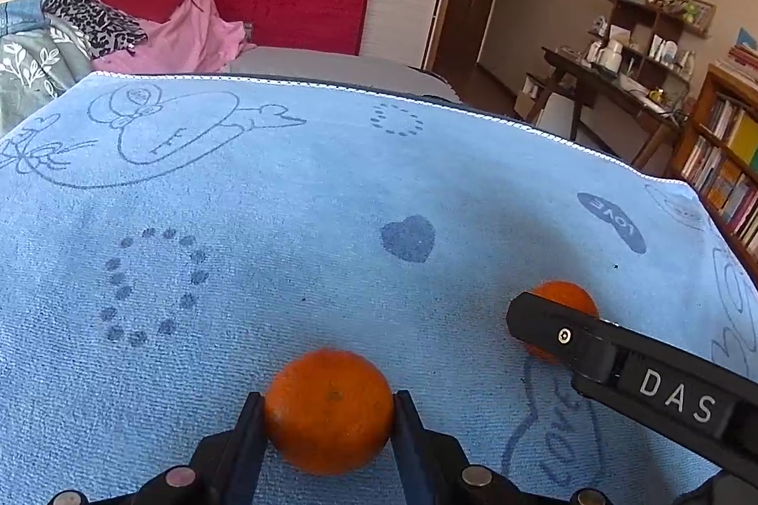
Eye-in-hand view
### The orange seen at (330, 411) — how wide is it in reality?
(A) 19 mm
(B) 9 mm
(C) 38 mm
C

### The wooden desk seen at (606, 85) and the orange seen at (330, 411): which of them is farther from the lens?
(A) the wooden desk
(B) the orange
A

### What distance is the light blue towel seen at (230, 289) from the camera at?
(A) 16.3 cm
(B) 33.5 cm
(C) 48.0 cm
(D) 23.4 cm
A

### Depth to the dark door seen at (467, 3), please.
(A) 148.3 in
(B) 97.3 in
A

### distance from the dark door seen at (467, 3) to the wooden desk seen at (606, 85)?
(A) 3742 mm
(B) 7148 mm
A

